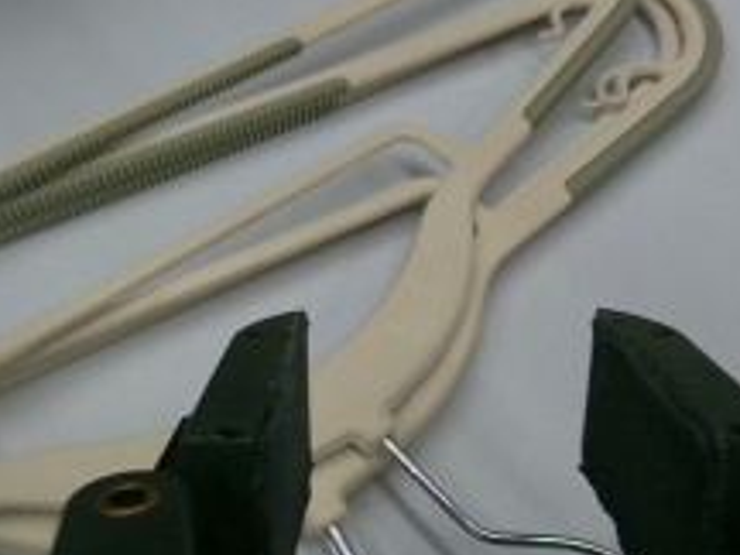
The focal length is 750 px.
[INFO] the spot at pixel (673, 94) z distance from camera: 9.3 inches
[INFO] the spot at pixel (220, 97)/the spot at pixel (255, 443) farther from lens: the spot at pixel (220, 97)
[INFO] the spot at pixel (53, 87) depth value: 9.9 inches
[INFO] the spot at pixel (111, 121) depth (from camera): 9.0 inches
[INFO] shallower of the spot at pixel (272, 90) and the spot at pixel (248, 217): the spot at pixel (248, 217)
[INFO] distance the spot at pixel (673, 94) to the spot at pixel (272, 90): 5.0 inches
